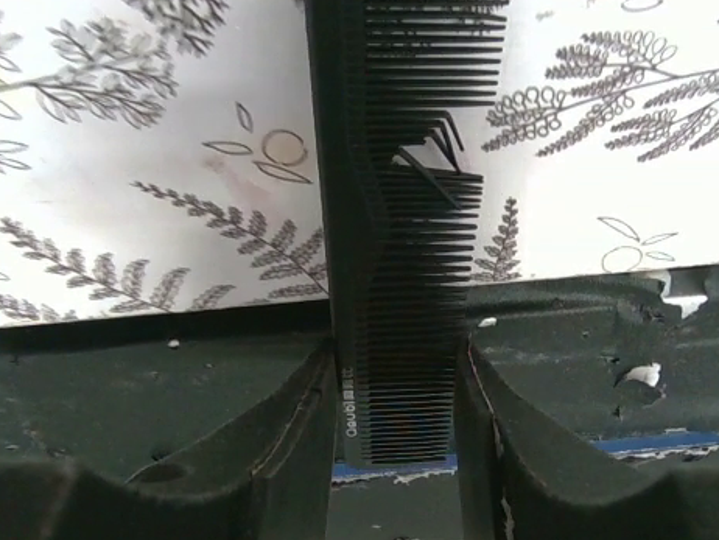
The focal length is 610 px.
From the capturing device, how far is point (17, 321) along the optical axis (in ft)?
0.45

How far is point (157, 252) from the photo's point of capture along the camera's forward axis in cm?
12.5

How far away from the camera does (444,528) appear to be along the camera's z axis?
0.21 m

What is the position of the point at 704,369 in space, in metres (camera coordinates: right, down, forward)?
(0.092, 0.027, 0.156)

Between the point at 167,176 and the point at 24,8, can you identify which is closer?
the point at 24,8

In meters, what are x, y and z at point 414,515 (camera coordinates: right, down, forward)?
(0.019, 0.084, 0.206)

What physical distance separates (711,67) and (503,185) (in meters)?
0.04

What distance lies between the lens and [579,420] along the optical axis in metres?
0.17

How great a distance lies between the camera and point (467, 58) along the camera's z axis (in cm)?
9.5

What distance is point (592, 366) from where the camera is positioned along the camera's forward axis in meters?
0.15

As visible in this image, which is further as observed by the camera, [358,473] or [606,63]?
[358,473]

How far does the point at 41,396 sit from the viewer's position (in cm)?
16.3

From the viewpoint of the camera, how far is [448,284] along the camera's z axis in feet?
0.40

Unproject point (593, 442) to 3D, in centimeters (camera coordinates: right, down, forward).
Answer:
(7.1, 5.2, 17.9)

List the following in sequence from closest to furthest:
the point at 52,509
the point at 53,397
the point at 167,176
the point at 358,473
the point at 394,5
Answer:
the point at 52,509
the point at 394,5
the point at 167,176
the point at 53,397
the point at 358,473

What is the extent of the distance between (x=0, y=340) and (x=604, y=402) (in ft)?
0.51

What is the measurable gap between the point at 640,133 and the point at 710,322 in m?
0.07

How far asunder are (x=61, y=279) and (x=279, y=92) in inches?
2.53

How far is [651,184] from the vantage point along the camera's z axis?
0.11 m

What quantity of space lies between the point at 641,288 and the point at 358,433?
7.7 cm

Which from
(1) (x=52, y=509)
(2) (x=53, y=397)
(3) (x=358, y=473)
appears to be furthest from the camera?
(3) (x=358, y=473)

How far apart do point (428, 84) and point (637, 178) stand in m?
0.05

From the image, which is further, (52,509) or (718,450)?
(718,450)
